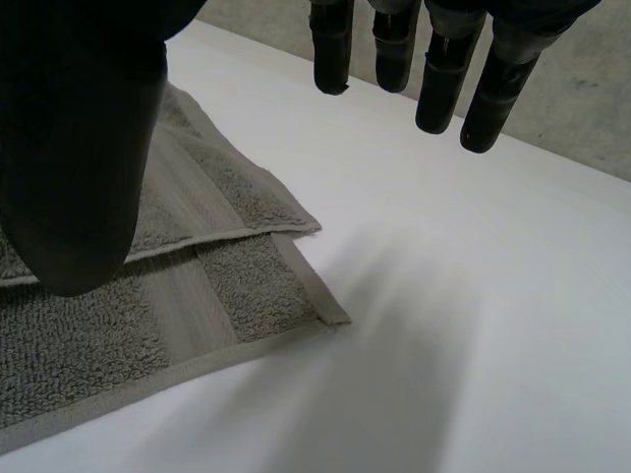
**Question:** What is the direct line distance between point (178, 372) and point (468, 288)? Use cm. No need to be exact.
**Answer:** 20

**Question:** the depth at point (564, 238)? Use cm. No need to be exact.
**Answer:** 39

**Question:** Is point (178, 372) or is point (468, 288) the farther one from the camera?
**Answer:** point (468, 288)

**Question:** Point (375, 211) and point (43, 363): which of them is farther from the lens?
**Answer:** point (375, 211)

